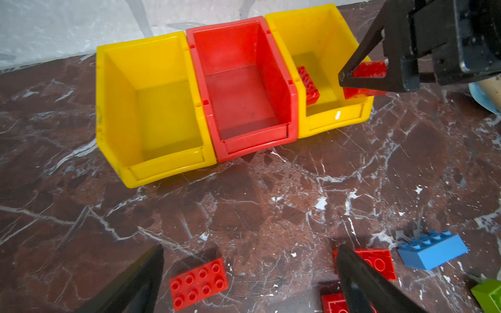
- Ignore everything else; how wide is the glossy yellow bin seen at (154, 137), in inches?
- 4.8 inches.
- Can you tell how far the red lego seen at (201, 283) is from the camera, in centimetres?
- 20.8 centimetres.
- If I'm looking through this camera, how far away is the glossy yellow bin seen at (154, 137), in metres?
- 0.281 metres.
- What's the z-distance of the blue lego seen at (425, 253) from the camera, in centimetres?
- 21.5 centimetres.
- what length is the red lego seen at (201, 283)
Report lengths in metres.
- 0.066 metres.
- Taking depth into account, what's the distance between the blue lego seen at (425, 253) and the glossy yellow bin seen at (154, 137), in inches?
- 15.7 inches.
